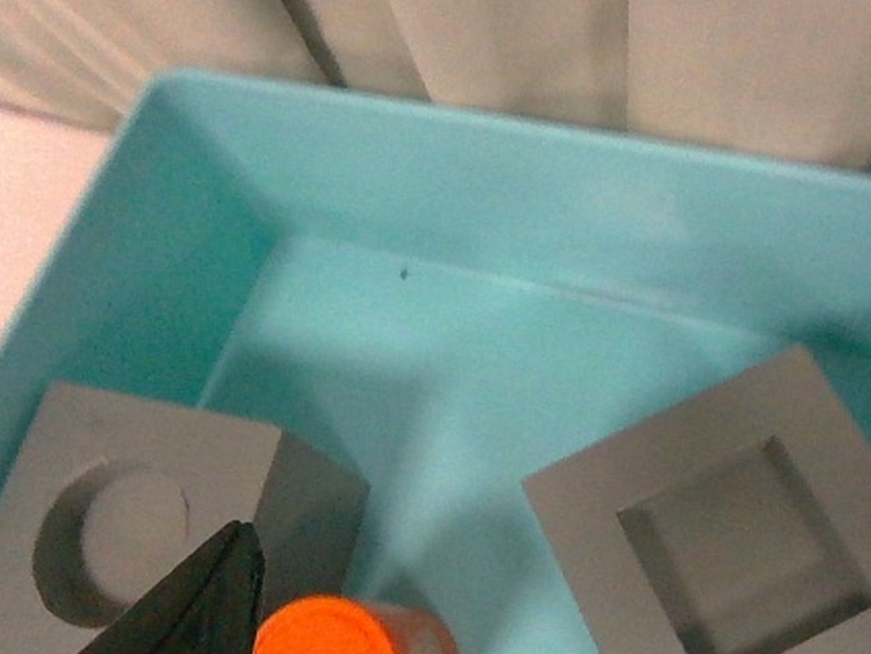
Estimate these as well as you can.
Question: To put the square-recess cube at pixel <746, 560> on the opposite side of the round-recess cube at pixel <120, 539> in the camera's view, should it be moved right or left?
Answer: Left.

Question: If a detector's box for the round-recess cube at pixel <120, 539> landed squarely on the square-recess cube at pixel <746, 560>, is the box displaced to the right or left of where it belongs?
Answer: Right.

